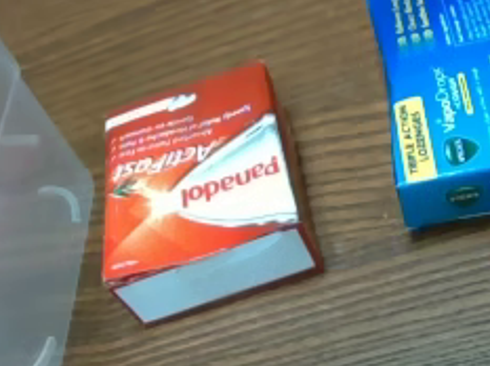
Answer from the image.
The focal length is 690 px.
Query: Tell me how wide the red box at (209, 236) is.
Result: 7.0 centimeters
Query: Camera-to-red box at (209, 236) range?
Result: 22.9 centimeters
